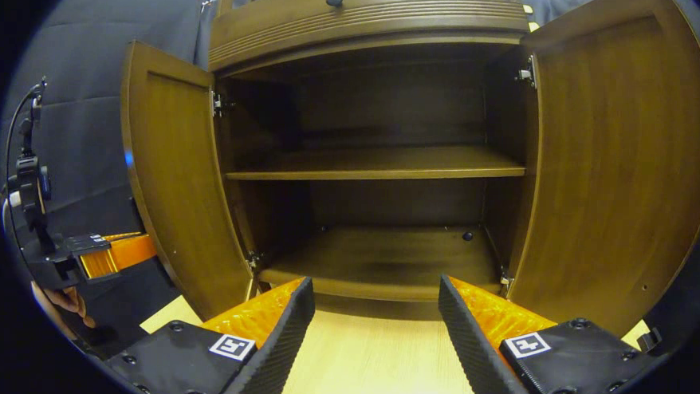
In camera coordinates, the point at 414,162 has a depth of 17 inches.
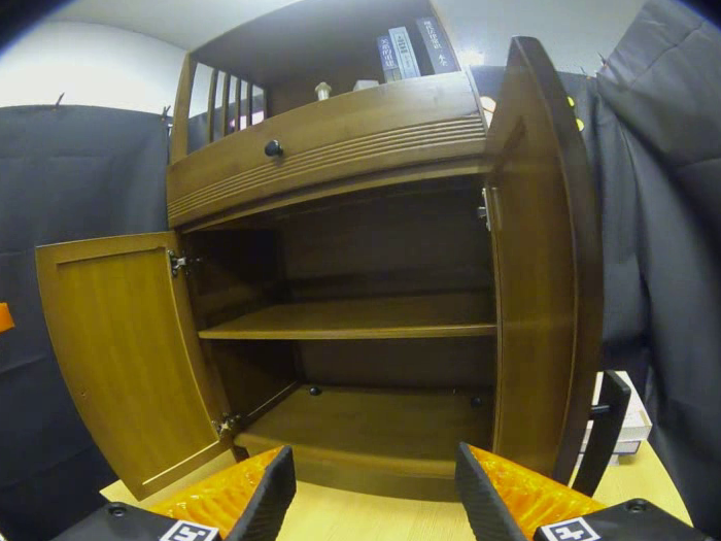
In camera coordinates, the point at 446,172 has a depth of 15 inches.
